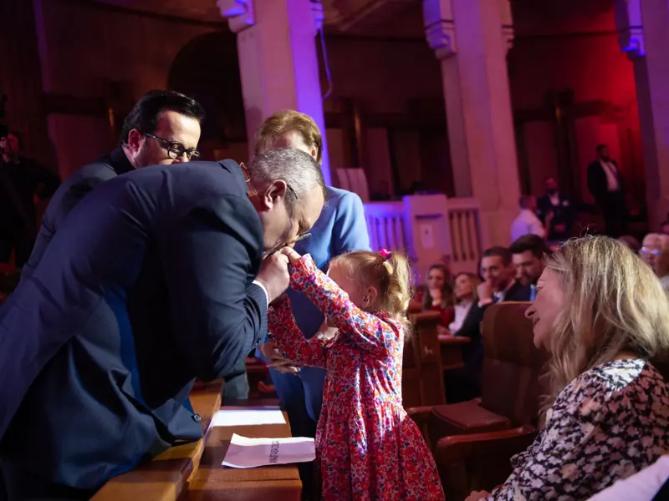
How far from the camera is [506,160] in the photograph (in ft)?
28.7

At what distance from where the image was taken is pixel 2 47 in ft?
27.2

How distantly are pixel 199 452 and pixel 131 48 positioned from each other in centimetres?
913

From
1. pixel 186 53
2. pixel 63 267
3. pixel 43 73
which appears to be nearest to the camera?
pixel 63 267

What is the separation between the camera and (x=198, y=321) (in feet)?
4.23

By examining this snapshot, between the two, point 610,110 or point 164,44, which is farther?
point 610,110

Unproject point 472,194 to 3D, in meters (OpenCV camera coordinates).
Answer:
(1.56, -0.63, 8.83)

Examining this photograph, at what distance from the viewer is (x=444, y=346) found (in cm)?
392

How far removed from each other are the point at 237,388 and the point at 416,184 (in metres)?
5.82

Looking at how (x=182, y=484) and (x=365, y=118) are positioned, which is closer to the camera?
(x=182, y=484)

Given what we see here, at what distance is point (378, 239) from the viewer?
7957mm

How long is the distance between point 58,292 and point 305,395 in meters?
1.19

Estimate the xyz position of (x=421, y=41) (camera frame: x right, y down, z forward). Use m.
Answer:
(1.40, -3.39, 12.56)

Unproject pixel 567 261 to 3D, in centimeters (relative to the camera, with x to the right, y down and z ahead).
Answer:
(49, 2, 163)

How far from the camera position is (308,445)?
1.84 meters

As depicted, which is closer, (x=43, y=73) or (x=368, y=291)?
(x=368, y=291)

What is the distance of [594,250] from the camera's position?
1600mm

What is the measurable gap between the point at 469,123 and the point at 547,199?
155cm

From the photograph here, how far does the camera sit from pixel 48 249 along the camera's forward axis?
1370 mm

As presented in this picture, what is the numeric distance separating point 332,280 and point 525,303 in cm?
95

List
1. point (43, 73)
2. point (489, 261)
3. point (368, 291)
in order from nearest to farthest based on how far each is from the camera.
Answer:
point (368, 291), point (489, 261), point (43, 73)

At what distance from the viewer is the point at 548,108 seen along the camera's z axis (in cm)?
1288

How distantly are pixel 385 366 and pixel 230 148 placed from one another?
8.86 metres
